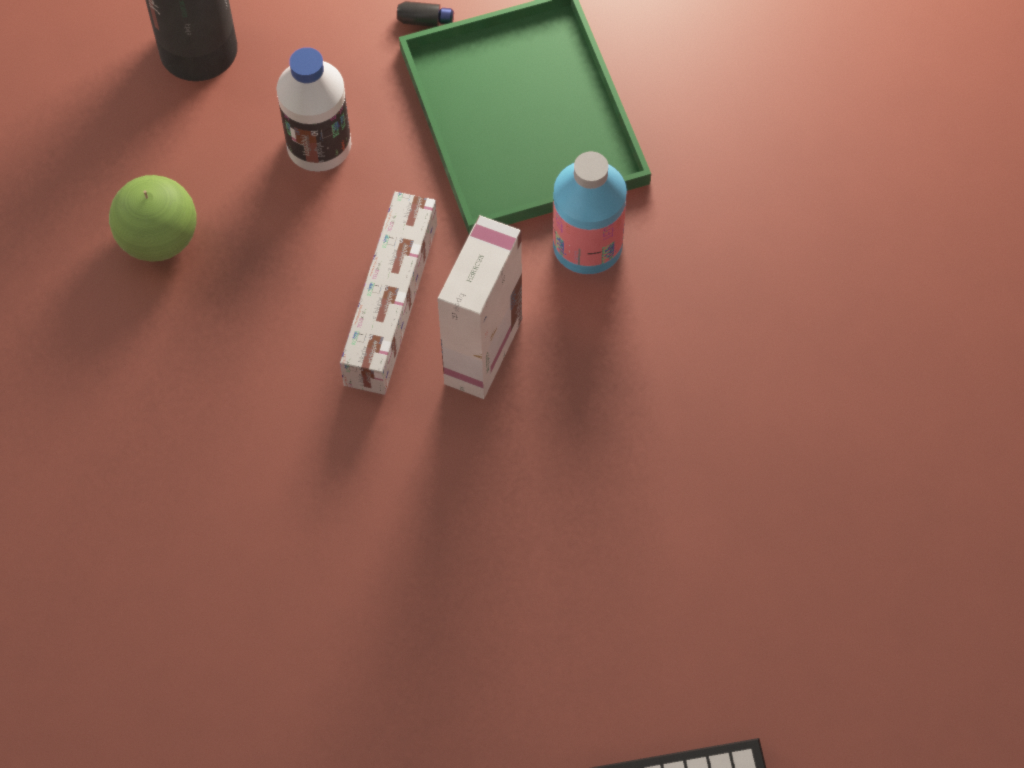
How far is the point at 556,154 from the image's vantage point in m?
2.108

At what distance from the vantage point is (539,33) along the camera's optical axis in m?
2.170

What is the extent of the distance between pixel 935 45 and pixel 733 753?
2.452 ft

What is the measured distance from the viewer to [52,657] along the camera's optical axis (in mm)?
1890

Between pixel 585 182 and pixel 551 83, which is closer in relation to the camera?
pixel 585 182

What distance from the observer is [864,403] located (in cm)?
199.1

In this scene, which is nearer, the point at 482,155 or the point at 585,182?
the point at 585,182

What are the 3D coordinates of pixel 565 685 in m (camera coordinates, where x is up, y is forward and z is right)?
(-0.252, 1.875, 0.045)

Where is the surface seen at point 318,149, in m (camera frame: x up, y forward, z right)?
(0.217, 2.072, -0.179)

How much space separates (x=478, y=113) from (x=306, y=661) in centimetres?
56.5

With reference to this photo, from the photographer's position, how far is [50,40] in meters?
2.175

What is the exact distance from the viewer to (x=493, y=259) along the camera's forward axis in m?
1.877

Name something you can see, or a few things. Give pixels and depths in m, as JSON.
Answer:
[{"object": "plug", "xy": [424, 14], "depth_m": 2.161}, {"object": "box", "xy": [389, 293], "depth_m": 1.994}]

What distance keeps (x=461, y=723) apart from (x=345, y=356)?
340 millimetres

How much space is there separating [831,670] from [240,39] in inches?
32.92

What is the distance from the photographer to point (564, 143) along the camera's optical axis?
2.113m

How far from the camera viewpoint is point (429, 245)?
6.756ft

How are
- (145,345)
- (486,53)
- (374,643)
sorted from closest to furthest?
1. (374,643)
2. (145,345)
3. (486,53)
